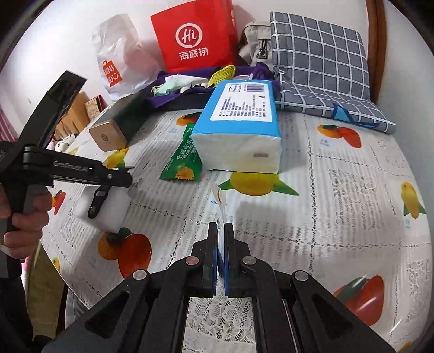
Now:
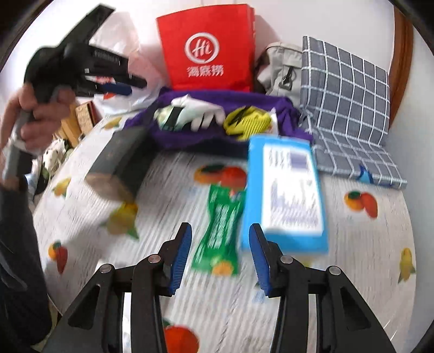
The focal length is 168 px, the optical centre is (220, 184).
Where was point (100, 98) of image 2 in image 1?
[107, 86]
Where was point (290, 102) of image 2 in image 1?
[266, 66]
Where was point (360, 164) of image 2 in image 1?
[333, 103]
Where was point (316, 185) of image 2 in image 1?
[269, 98]
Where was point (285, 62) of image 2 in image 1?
[260, 37]
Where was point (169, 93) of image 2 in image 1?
[165, 75]
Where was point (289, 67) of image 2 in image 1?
[263, 40]
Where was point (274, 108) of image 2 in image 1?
[252, 73]
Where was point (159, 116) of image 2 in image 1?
[154, 89]
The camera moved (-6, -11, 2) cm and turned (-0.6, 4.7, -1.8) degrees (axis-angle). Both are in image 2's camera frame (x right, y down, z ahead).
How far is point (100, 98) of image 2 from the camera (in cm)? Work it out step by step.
Match in image 1: (107, 86)
Lens distortion: too large to triangulate
Estimated depth ≈ 38.1 cm
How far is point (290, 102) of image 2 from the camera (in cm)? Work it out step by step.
Match in image 1: (266, 66)
Lens distortion: too large to triangulate
Estimated depth ≈ 30.7 cm
